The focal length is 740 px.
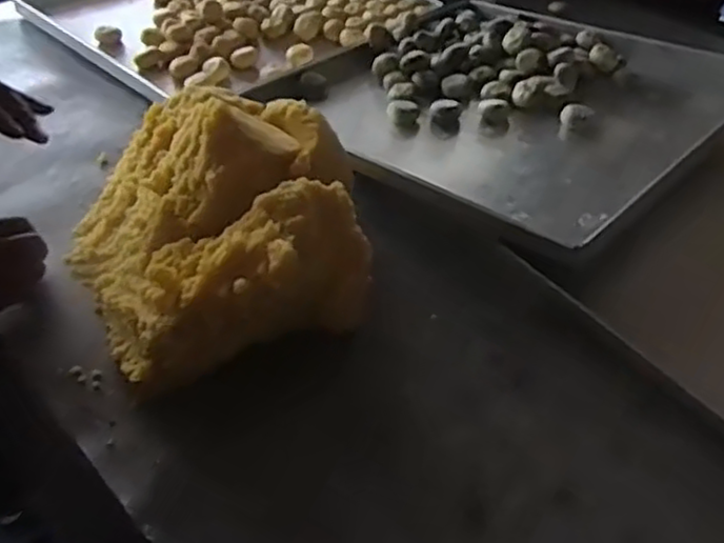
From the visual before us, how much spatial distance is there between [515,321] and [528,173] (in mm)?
203

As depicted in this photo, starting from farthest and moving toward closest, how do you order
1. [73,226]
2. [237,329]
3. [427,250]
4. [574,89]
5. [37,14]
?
[37,14] > [574,89] > [73,226] > [427,250] > [237,329]

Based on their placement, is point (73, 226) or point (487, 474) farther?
point (73, 226)

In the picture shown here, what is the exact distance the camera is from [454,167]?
2.777 feet

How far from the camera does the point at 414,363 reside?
656 mm

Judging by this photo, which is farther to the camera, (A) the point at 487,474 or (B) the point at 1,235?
(B) the point at 1,235

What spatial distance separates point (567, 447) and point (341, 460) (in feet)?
0.595

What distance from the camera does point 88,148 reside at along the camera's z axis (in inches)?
35.49

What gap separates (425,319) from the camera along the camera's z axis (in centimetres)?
69.5

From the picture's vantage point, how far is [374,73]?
995mm

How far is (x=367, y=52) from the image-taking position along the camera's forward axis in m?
1.012

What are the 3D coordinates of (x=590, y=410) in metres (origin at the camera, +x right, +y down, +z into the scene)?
(0.192, 0.117, 0.628)

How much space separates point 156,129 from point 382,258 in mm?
260

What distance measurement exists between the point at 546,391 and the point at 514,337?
70mm

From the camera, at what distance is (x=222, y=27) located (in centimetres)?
107.4

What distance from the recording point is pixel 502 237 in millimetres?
722

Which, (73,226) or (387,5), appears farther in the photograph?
(387,5)

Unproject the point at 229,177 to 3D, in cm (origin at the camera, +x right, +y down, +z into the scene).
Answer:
(-11.1, -7.9, 61.0)

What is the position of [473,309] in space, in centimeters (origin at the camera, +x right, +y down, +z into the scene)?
(10.7, 3.7, 71.7)

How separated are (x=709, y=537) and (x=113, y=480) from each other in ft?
1.474

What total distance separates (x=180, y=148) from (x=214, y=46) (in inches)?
17.99

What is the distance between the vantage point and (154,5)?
44.77 inches

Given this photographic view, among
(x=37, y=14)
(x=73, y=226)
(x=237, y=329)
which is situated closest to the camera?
(x=237, y=329)
